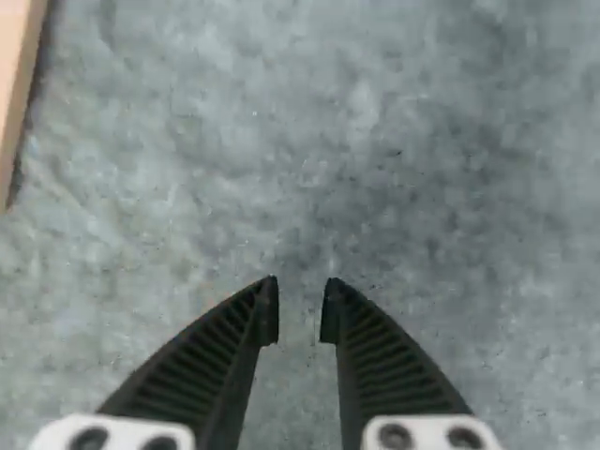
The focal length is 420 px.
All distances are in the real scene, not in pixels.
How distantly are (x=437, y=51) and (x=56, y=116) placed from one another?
12.3 cm

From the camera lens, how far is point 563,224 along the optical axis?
0.492 feet

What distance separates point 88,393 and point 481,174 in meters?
0.151

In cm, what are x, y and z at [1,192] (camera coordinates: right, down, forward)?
(-9.3, -1.0, 12.7)

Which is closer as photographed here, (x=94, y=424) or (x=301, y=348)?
(x=94, y=424)

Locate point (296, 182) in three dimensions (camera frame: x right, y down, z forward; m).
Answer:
(-0.004, -0.014, 0.140)

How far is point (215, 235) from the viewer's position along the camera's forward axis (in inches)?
5.47

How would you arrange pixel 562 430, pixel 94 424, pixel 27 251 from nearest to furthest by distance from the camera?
pixel 94 424 < pixel 27 251 < pixel 562 430

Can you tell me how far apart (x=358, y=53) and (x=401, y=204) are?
0.169ft

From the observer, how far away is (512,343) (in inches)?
6.02

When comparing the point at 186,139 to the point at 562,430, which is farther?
the point at 562,430

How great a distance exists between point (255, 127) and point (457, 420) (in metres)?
0.101

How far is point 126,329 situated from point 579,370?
0.533 ft

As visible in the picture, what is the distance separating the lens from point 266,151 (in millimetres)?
138

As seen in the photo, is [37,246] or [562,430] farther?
[562,430]

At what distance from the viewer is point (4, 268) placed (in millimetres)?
134

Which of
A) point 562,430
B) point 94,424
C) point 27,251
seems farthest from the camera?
point 562,430

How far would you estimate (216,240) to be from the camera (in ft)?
0.456

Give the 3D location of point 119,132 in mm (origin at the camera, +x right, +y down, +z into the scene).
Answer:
(-60, -29, 134)

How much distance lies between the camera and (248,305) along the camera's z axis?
11.4cm

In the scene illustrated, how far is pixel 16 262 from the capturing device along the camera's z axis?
134 mm

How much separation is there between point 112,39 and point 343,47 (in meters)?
0.072

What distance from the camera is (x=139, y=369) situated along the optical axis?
0.284 ft
